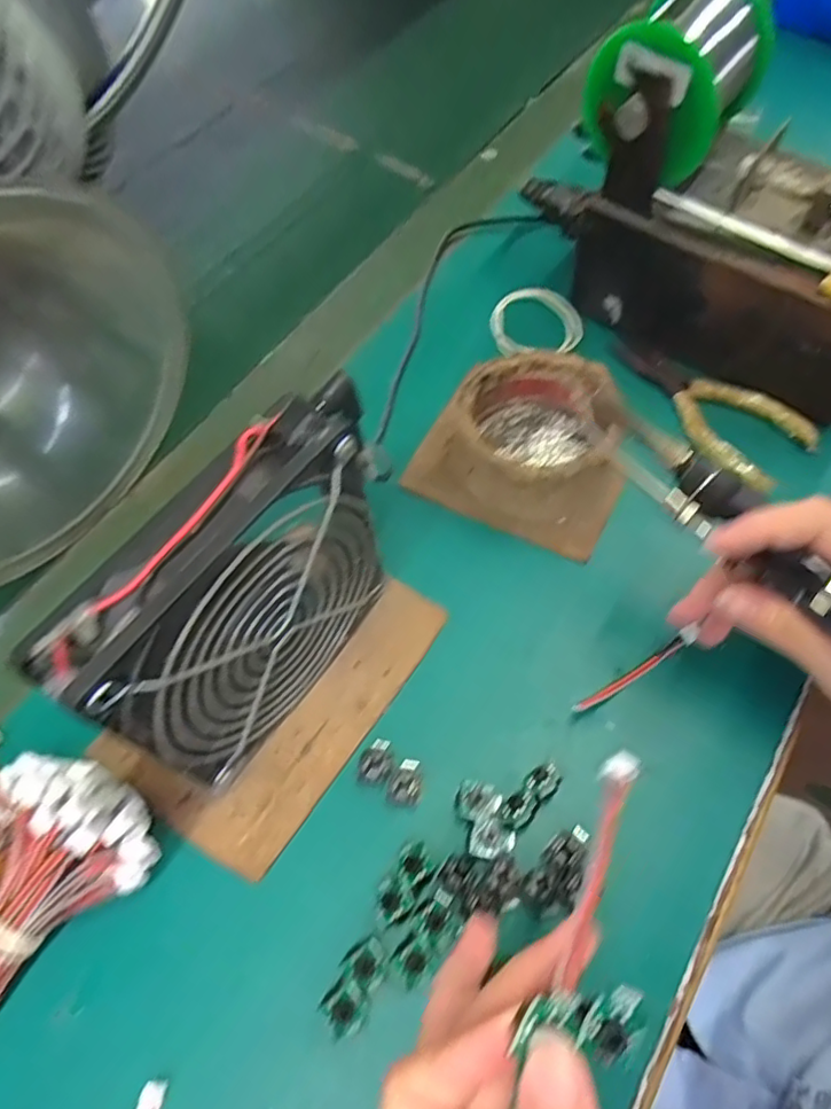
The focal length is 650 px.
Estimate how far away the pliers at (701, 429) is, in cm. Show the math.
Edges: (617, 347), (817, 448)
Real span across the line of sight ≈ 13.0 cm
Span in the image = √((817 − 617)² + (448 − 347)²) = 224 px
Distance = focal length × real span / span in the image = 650 × 13.0 / 224 = 37.7 cm
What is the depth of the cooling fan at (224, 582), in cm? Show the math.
Edges: (351, 383), (44, 693)
Real span across the line of sight ≈ 16.4 cm
Span in the image = √((351 − 44)² + (693 − 383)²) = 436 px
Distance = focal length × real span / span in the image = 650 × 16.4 / 436 = 24.4 cm
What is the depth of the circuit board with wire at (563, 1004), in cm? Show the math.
Edges: (625, 752), (521, 1059)
Real span across the line of sight ≈ 8.8 cm
Span in the image = √((625 − 521)² + (1059 − 752)²) = 324 px
Distance = focal length × real span / span in the image = 650 × 8.8 / 324 = 17.7 cm
